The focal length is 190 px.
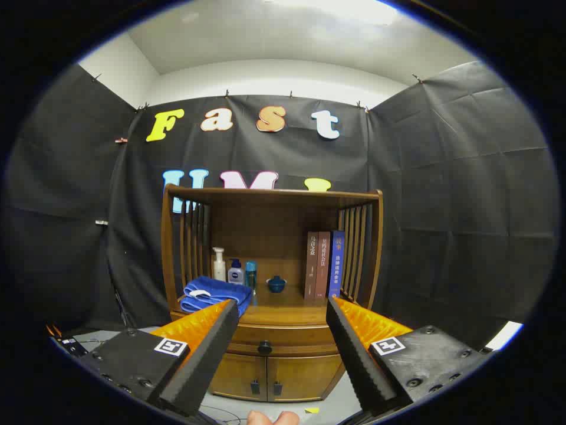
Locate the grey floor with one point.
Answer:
(96, 339)

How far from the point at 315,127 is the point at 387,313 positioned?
143.7 cm

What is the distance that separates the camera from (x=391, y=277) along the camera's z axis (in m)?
0.901

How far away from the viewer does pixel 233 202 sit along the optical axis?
0.622 m

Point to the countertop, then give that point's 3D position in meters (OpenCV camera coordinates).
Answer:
(285, 307), at (0.008, 0.329, 0.522)

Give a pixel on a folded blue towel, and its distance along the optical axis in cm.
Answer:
[214,294], 46.8 cm

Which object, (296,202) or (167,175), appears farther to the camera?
(167,175)

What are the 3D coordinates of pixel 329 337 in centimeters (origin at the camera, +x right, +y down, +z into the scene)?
(12.3, 37.5, 39.6)

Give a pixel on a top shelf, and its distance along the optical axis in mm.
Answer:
(273,195), 462 mm

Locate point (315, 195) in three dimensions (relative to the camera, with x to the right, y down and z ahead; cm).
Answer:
(7.4, -4.5, 44.2)

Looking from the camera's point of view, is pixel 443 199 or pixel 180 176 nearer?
pixel 443 199

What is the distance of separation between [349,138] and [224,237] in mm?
1105

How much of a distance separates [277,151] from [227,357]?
47.82 inches

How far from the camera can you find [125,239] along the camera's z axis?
40.04 inches

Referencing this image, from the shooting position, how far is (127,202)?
1.048 m

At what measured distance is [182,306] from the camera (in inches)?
16.13

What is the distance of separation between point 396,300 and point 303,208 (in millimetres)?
783

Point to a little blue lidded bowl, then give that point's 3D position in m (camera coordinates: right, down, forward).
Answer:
(276, 284), at (-0.022, 0.292, 0.639)

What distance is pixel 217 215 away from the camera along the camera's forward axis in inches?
30.50

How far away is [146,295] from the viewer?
102.7 centimetres

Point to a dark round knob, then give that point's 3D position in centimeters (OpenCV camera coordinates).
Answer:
(265, 347), at (-4.6, 38.9, 36.9)

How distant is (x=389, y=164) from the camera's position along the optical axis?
1.042m
